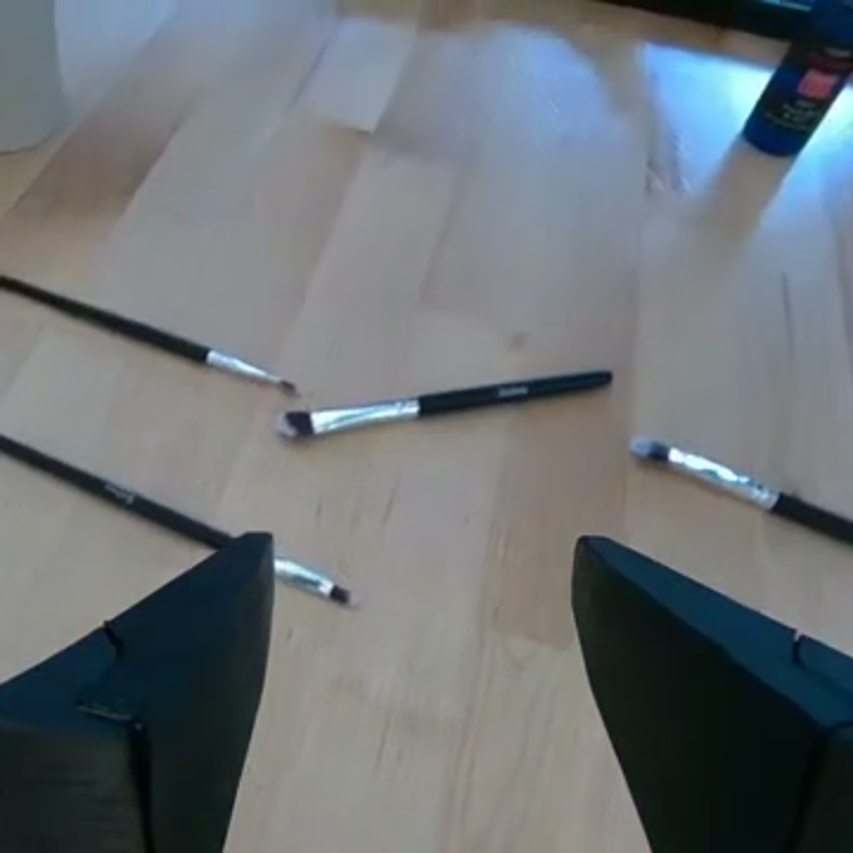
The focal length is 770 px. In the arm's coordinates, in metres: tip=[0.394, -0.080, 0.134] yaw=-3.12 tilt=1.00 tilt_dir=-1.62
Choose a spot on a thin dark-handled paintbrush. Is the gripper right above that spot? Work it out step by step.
Thin dark-handled paintbrush: at (93, 316)
Going straight down, the gripper lands at: (334, 788)
Error right in the image ≈ -0.100 m
Error up in the image ≈ 0.172 m
Image right, in the arm's axes = (cos(yaw), sin(yaw)) = (cos(-3.12), sin(-3.12)) = (-1.000, -0.022)
Image up, in the arm's axes = (-sin(yaw), cos(yaw)) = (0.022, -1.000)
Move = error right * image right + error up * image up = -0.100 * (-1.000, -0.022) + 0.172 * (0.022, -1.000) = (0.104, -0.170) m
Goal = tip + move = (0.394, -0.080) + (0.104, -0.170) = (0.498, -0.250) m
Length of the move = sqrt(0.104^2 + (-0.170)^2) = 0.199 m
Lined up (within 0.02 m)? 0.199 >= 0.02, so no
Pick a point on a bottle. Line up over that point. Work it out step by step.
Bottle: at (766, 129)
Going straight down, the gripper lands at: (334, 788)
Error right in the image ≈ 0.223 m
Error up in the image ≈ 0.323 m
Image right, in the arm's axes = (cos(yaw), sin(yaw)) = (cos(-3.12), sin(-3.12)) = (-1.000, -0.022)
Image up, in the arm's axes = (-sin(yaw), cos(yaw)) = (0.022, -1.000)
Move = error right * image right + error up * image up = 0.223 * (-1.000, -0.022) + 0.323 * (0.022, -1.000) = (-0.216, -0.328) m
Goal = tip + move = (0.394, -0.080) + (-0.216, -0.328) = (0.178, -0.408) m
Length of the move = sqrt((-0.216)^2 + (-0.328)^2) = 0.393 m
Lined up to begin with (within 0.02 m)? 0.393 >= 0.02, so no
